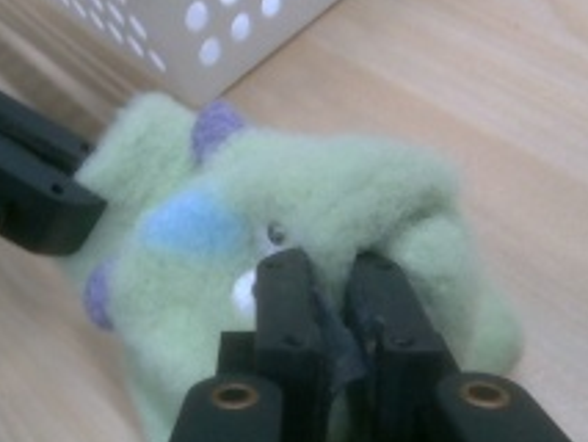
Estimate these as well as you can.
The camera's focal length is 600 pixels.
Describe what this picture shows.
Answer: A fuzzy light green plush toy with blue and purple patches lies on a pale wood-grain surface among black gripper parts, with a light-coloured basket with holes behind it.
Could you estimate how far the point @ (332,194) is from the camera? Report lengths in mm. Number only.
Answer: 96
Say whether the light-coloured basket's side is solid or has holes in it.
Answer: The basket's side has holes in it.
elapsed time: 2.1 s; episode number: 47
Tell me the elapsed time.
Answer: The elapsed time is 2.1 s.
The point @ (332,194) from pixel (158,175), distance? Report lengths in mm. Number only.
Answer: 50
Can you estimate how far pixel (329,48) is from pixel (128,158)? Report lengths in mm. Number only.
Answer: 126
